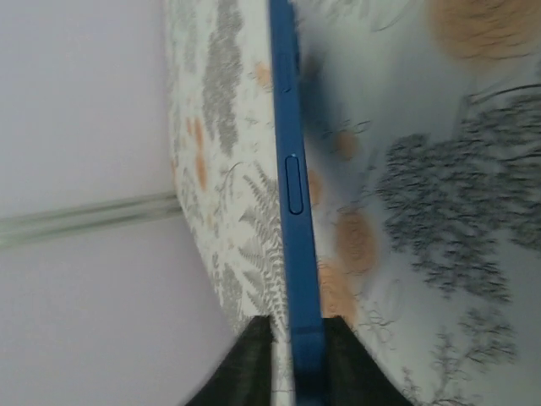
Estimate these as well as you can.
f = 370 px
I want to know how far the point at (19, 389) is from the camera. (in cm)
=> Approx. 37.4 cm.
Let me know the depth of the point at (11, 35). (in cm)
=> Approx. 38.2 cm.
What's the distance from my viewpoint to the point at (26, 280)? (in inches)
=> Approx. 18.4 in.
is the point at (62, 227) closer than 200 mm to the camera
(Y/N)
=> N.
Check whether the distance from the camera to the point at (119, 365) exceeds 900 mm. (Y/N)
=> N.
